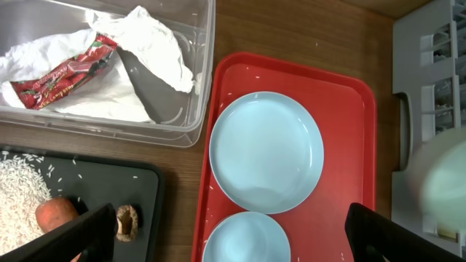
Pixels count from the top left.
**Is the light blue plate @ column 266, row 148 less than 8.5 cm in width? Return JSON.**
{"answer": false}

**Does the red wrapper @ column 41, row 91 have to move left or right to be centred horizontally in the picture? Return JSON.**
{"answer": "right"}

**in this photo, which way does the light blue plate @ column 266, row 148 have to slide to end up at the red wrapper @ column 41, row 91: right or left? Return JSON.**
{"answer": "left"}

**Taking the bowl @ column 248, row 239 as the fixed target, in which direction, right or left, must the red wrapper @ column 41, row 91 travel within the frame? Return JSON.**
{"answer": "right"}

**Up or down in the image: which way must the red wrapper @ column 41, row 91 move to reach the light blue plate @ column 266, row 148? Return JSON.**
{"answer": "down"}

